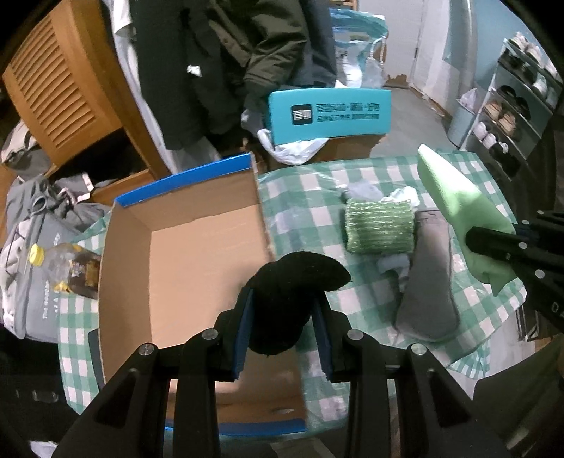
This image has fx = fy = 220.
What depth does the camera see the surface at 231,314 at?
0.093 m
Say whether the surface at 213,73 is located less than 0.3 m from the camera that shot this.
No
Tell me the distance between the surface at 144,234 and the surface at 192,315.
0.167 m
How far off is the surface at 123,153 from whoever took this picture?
0.845 m
